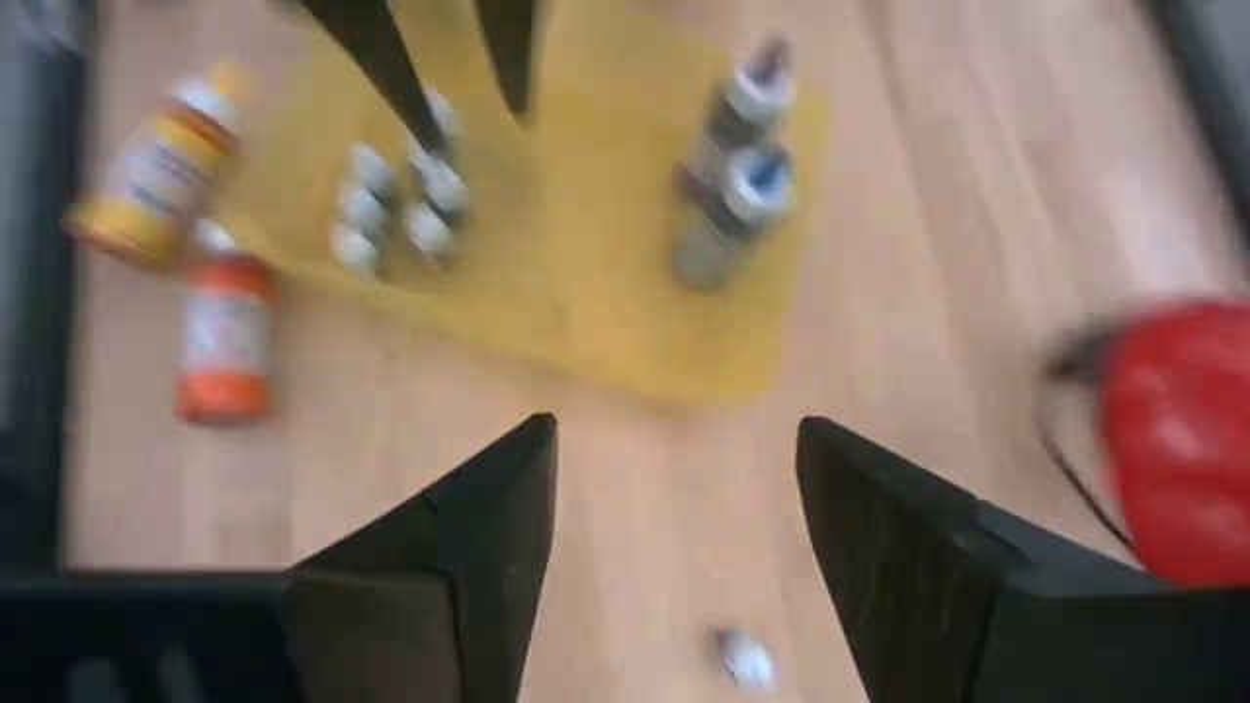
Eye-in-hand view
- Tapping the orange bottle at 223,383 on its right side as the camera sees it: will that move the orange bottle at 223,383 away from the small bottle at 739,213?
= yes
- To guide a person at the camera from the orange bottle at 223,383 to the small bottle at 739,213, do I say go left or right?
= right
